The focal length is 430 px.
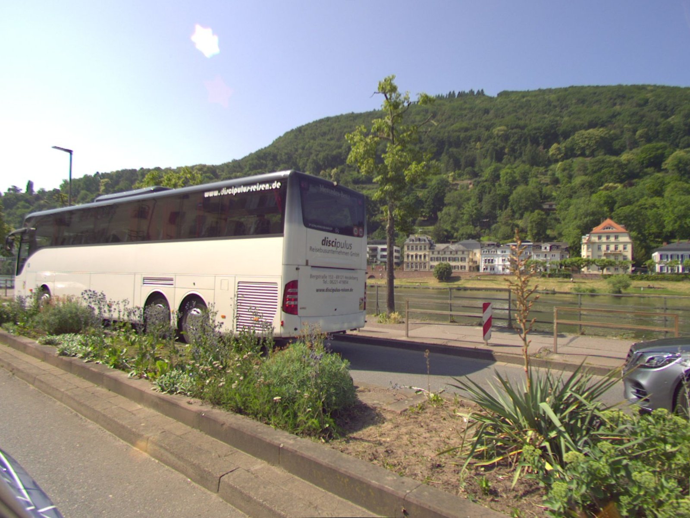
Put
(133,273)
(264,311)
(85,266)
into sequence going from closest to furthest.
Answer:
(264,311) → (133,273) → (85,266)

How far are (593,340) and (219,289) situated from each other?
8.90m

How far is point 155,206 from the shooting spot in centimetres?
1019

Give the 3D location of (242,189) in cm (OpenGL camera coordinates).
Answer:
(-201, 133, -846)

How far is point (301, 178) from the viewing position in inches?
293

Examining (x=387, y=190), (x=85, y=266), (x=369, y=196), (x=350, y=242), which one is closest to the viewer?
(x=350, y=242)

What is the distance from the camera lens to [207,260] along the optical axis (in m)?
8.75

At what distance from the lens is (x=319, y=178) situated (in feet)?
25.3

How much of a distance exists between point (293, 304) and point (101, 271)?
22.1ft

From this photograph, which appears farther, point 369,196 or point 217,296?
point 369,196

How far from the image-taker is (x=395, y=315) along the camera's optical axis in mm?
12870

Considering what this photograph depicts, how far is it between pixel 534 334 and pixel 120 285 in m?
10.6

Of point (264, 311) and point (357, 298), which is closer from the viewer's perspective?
point (264, 311)

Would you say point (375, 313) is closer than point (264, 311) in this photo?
No

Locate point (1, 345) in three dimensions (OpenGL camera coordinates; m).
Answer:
(-5.98, -1.46, -7.60)

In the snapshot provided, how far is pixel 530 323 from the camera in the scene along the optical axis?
11.5m

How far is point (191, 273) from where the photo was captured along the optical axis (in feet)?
29.6

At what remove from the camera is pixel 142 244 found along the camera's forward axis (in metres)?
10.2

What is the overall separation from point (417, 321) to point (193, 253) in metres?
7.62

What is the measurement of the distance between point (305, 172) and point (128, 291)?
230 inches

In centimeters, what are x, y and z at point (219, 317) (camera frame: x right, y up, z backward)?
(-244, -112, -843)

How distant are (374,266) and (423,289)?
15.8 ft

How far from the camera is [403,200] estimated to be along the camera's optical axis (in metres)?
12.4
